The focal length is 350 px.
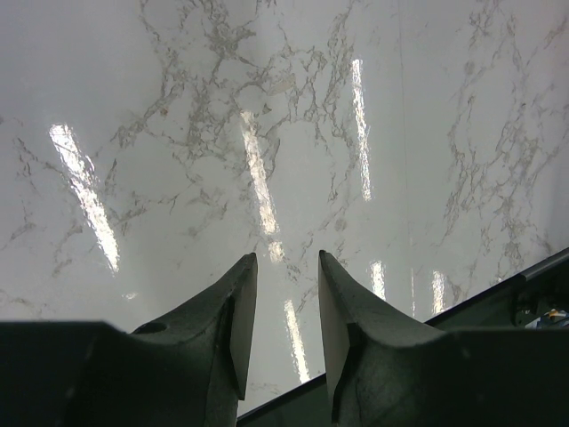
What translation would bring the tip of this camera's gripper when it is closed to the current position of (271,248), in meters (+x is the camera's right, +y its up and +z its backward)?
(-0.014, -0.010, -0.153)

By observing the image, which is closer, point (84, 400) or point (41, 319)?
point (84, 400)

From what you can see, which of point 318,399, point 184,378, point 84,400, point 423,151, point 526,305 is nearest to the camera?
point 84,400

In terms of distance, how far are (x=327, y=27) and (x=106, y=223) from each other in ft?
0.711

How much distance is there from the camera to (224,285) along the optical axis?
0.106m

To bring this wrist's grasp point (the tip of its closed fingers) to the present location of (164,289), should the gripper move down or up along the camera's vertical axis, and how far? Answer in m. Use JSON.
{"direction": "down", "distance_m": 0.040}

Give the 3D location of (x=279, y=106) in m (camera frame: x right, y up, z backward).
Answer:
(-0.008, 0.083, -0.266)

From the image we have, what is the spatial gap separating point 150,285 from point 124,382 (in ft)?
0.814

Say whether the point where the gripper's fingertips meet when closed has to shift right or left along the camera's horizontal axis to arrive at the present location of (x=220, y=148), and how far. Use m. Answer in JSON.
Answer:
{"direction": "left", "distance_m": 0.050}

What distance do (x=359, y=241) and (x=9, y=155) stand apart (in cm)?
27.9

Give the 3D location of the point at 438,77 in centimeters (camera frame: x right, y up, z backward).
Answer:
(13.7, 12.6, -31.8)

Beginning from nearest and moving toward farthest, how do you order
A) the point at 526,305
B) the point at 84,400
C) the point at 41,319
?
the point at 84,400, the point at 41,319, the point at 526,305

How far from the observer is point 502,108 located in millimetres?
364

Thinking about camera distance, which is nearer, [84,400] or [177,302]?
[84,400]

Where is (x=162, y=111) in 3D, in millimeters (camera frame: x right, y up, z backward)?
(-86, 70, -234)

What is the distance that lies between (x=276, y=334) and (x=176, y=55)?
251mm

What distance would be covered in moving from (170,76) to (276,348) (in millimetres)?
258

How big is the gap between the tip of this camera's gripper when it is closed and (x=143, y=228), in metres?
0.148

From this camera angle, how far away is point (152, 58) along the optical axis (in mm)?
222

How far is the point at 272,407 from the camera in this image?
1.188ft

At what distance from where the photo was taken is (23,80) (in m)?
0.200

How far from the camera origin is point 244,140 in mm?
264

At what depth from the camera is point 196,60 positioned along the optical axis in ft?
0.764

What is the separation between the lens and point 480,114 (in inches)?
13.93

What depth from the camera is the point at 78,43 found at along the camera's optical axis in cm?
20.4

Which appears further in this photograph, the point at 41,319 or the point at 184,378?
the point at 41,319

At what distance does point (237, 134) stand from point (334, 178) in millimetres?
95
